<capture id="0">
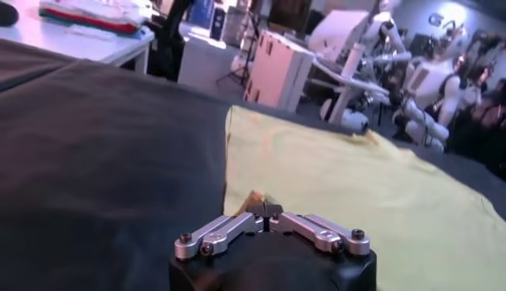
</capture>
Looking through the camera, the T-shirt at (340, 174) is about 494 mm away.
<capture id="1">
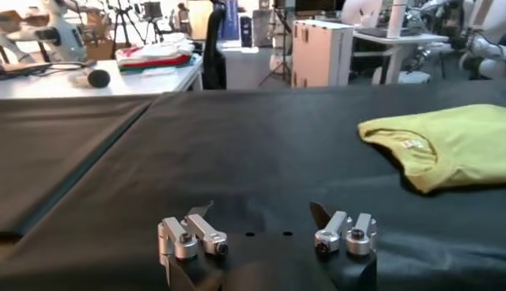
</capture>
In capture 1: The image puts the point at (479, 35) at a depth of 1519 mm.
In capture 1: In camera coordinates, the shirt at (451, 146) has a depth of 379 mm.
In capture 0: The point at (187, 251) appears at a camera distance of 152 mm.
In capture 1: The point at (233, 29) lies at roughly 7238 mm from the camera.
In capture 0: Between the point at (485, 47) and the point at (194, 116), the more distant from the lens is the point at (485, 47).
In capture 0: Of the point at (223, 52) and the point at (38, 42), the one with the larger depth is the point at (223, 52).
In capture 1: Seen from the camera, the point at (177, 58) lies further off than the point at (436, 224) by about 734 mm.
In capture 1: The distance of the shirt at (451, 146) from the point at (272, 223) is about 295 mm.
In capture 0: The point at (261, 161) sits 453 mm from the camera.
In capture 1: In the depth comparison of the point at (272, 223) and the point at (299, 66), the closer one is the point at (272, 223).
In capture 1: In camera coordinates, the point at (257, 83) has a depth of 3627 mm.
